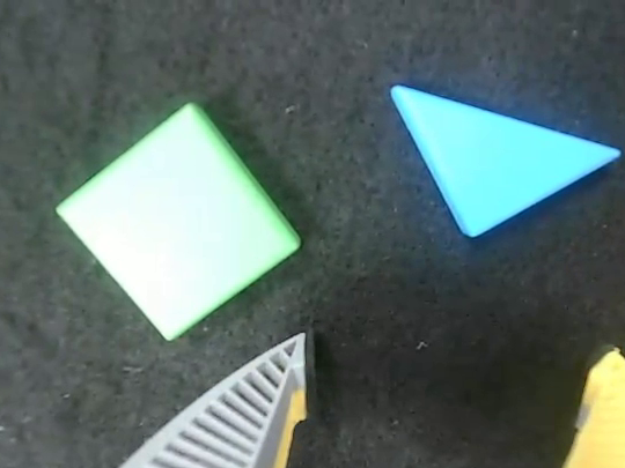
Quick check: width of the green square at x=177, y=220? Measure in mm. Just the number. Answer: 35
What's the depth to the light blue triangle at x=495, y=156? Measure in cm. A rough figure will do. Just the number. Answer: 11
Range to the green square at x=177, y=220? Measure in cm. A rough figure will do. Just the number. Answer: 11
